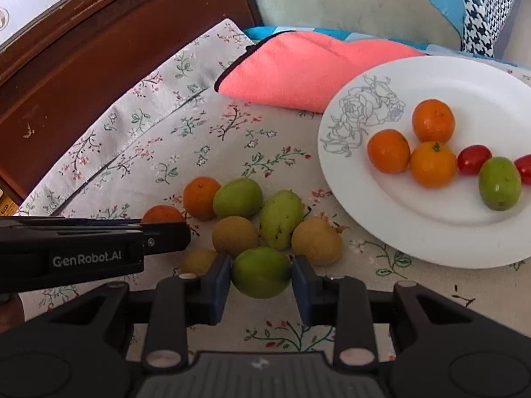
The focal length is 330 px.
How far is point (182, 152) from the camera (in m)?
0.307
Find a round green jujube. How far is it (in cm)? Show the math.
Pixel: (261, 272)
Opposite edges: (261, 246), (261, 298)
Apparent size = 298 − 246 = 52 px
Actual size ≈ 2.2 cm
Depth = focal length × actual size / apparent size = 330 × 2.2 / 52 = 14.0 cm
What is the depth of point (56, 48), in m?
0.295
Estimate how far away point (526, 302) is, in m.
0.130
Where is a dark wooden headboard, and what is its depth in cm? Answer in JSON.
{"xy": [96, 65], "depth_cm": 34.1}
